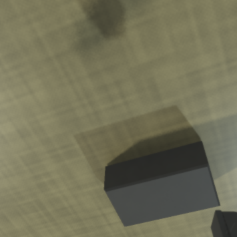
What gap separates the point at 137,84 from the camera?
158 millimetres

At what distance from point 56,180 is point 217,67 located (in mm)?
103

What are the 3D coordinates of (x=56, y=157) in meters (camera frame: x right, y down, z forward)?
(-0.033, 0.020, 0.183)

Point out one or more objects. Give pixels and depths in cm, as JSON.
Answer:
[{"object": "block", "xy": [162, 185], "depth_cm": 16.7}]

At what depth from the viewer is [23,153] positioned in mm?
181

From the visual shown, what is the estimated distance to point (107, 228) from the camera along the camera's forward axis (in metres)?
0.215

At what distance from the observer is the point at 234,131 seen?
0.172m

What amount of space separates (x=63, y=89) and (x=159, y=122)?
0.159 feet

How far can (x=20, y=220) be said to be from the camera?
212 mm

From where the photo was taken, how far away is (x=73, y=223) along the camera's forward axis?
0.699ft

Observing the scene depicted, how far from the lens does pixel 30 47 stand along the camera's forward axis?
0.487 feet

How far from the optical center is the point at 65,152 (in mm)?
181

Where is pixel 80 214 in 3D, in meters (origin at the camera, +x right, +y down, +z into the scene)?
(-0.023, 0.058, 0.208)
